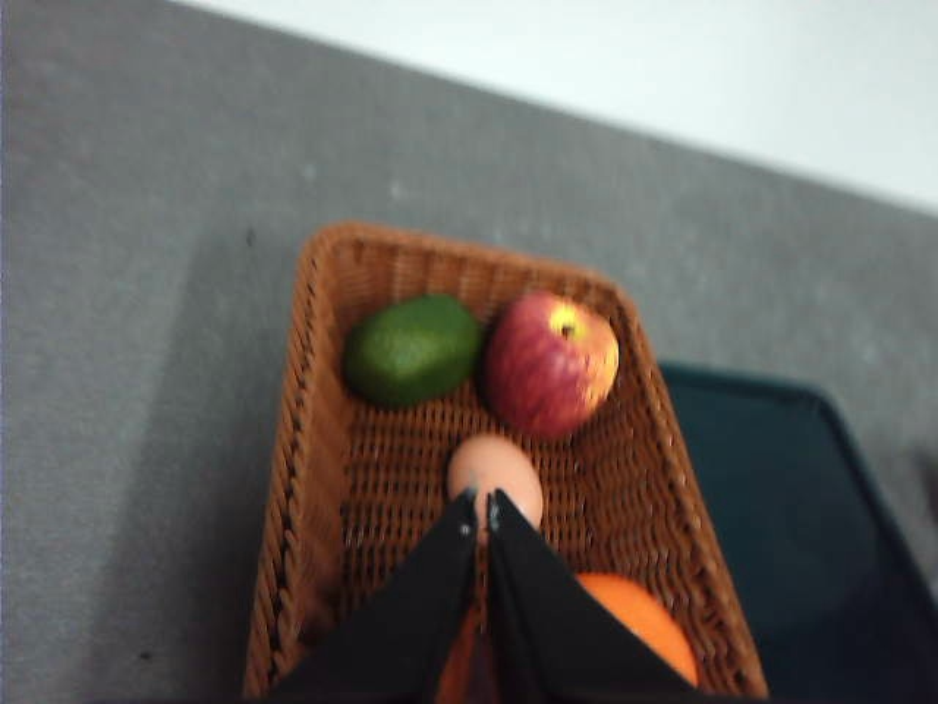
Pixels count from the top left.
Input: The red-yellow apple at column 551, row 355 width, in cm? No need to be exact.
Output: It's about 7 cm across.
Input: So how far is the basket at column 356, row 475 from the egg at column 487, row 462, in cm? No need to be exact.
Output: roughly 7 cm
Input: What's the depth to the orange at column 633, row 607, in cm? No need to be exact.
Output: Somewhere near 27 cm.
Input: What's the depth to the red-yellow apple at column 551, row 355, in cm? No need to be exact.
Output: Close to 33 cm.
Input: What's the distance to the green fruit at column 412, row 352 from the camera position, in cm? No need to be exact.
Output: It's 33 cm away.
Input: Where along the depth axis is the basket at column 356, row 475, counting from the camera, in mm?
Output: It's 328 mm away.
